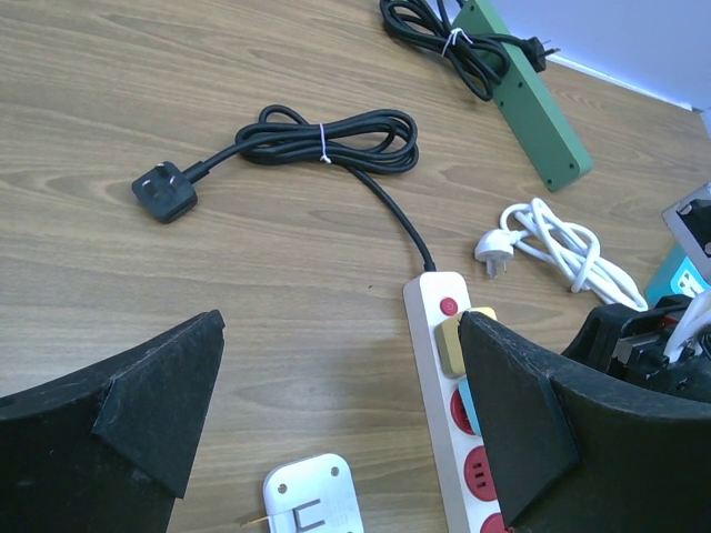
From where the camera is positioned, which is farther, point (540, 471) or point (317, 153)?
point (317, 153)

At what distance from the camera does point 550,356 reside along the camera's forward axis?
0.328ft

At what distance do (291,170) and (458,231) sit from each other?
0.556 ft

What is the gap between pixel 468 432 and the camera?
0.316 metres

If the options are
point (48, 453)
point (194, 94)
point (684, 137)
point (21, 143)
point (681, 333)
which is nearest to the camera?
point (48, 453)

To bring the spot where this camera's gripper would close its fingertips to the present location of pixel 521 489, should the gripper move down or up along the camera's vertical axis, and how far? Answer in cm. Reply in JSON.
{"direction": "down", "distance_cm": 3.3}

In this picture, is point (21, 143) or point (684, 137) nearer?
point (21, 143)

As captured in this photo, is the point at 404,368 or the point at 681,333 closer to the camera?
the point at 681,333

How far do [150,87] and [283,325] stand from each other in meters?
0.227

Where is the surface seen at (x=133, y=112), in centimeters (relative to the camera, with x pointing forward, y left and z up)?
(34.1, 17.8, 12.7)

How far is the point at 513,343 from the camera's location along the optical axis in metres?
0.110

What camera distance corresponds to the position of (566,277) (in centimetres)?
46.0

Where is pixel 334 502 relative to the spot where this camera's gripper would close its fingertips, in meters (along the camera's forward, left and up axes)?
(0.128, 0.009, -0.132)

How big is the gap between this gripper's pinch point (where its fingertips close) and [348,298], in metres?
0.204

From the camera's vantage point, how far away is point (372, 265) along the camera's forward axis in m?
0.373

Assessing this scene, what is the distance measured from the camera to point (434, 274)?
1.173 feet

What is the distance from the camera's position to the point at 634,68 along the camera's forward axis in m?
0.664

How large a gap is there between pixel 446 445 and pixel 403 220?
19.2cm

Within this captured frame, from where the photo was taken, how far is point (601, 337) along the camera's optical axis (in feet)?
0.620

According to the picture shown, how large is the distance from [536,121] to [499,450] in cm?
46.3

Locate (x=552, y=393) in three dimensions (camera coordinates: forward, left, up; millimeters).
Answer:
(84, -38, -23)

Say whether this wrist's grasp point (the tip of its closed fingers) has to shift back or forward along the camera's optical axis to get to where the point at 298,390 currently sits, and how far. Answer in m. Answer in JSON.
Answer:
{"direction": "forward", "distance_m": 0.162}

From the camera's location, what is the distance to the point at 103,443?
0.081m

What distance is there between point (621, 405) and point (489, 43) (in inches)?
20.17

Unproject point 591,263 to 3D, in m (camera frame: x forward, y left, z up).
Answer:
(0.418, -0.226, 0.009)

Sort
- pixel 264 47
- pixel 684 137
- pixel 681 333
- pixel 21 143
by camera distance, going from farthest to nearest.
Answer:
pixel 684 137 → pixel 264 47 → pixel 21 143 → pixel 681 333

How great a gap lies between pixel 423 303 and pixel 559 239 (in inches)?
8.01
